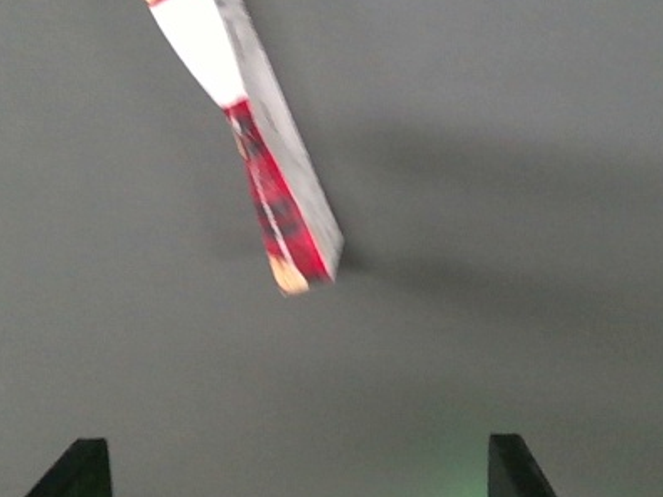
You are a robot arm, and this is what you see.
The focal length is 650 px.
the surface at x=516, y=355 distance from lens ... 56.7 centimetres.
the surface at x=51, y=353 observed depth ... 64.8 centimetres.
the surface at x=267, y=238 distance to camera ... 46.0 centimetres.
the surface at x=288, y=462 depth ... 65.8 centimetres.
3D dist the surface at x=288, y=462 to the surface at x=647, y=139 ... 44.5 centimetres.
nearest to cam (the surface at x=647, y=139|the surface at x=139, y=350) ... The surface at x=647, y=139.
